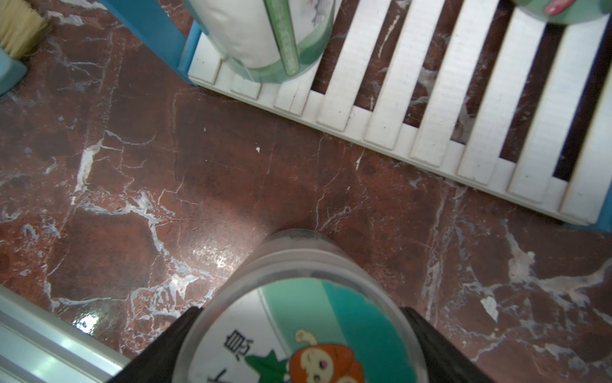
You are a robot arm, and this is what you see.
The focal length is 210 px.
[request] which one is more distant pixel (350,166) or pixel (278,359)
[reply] Pixel (350,166)
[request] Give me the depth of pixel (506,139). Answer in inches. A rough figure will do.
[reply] 6 inches
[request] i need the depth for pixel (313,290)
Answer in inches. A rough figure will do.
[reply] 3 inches
